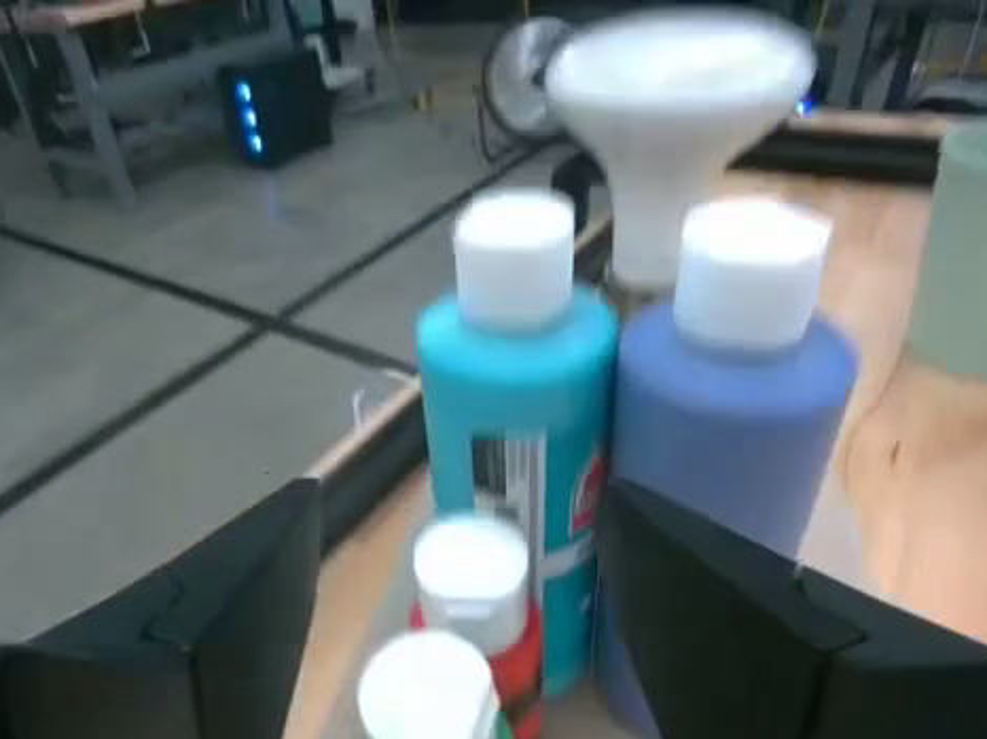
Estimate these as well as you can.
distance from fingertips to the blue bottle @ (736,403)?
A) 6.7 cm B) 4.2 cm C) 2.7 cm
A
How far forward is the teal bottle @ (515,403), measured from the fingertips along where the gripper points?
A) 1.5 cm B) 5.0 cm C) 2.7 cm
B
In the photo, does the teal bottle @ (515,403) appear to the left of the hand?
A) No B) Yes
A
